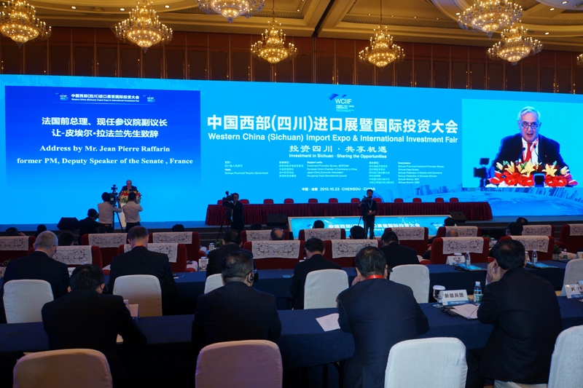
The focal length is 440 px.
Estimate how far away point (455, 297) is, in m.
3.615
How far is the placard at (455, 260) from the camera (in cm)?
538.9
